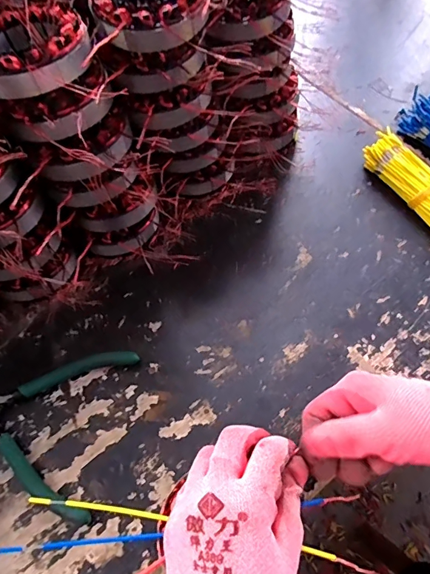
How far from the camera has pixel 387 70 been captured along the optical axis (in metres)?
0.55

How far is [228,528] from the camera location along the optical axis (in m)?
0.22

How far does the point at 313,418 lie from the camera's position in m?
0.28

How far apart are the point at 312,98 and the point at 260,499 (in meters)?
0.48

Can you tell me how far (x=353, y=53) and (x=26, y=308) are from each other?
52.6 centimetres

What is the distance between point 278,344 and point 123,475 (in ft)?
0.55

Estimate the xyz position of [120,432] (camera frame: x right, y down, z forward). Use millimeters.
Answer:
(-76, 118, 336)

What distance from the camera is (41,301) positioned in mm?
410

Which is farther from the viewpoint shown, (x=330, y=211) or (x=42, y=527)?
(x=330, y=211)

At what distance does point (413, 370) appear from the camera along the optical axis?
34.4 centimetres

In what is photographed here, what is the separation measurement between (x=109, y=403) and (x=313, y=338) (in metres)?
0.19

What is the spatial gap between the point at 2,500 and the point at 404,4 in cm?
80.2

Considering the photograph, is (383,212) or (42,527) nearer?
(42,527)

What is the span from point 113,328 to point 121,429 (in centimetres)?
9.4

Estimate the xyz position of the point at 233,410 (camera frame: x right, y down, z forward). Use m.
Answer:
(0.015, 0.102, 0.338)

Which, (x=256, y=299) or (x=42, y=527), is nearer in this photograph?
(x=42, y=527)

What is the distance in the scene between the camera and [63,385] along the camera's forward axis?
1.188 feet

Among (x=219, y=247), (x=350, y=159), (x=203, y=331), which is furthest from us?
(x=350, y=159)

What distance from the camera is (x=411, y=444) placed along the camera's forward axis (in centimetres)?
23.5

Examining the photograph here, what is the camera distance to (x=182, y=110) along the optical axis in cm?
36.5

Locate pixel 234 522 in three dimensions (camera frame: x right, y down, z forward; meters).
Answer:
(0.011, 0.127, 0.218)

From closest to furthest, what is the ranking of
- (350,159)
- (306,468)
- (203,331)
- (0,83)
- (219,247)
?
(306,468)
(0,83)
(203,331)
(219,247)
(350,159)

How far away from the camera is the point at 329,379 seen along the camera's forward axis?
346mm
